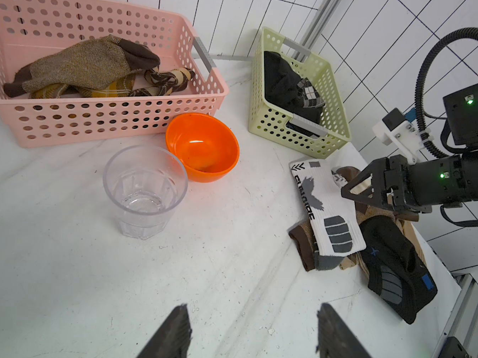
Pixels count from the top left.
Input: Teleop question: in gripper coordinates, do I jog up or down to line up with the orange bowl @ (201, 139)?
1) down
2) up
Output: 1
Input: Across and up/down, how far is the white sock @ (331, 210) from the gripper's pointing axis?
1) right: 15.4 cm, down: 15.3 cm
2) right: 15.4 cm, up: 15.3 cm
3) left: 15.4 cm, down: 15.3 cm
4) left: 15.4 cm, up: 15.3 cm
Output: 1
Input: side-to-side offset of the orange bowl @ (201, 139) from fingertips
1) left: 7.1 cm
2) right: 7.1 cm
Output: 1
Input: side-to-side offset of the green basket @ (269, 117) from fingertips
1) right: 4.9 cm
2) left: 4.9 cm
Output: 1
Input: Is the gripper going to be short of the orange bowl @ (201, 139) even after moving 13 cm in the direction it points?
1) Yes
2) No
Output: 1
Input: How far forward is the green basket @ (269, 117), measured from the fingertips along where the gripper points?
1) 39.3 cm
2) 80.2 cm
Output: 1
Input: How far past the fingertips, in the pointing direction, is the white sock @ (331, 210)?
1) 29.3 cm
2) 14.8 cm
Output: 1
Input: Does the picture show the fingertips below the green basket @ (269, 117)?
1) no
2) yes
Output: 2
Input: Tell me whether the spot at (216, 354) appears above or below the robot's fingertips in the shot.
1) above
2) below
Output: 2
